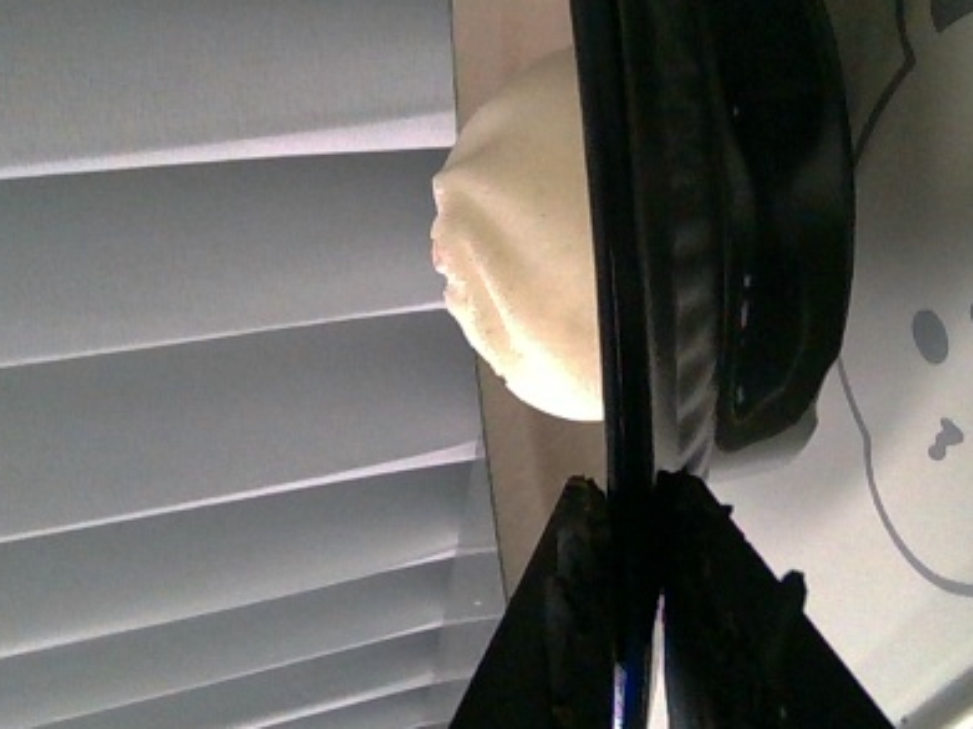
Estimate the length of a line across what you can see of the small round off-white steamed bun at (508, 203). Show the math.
Real size ≈ 5.2 cm
Edge pixels: (500, 90), (524, 398)
Size in the image = √((524 - 500)² + (398 - 90)²) = 309 px
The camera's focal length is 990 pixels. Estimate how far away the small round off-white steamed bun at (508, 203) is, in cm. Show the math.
Depth = focal length · real size / size in the image = 990 · 5.2 / 309 = 16.7 cm
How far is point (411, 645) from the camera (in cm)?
86.5
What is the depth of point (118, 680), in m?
0.736
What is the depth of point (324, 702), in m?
0.901
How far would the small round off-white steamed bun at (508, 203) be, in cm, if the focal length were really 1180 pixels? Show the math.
Depth = focal length · real size / size in the image = 1180 · 5.2 / 309 = 19.9 cm
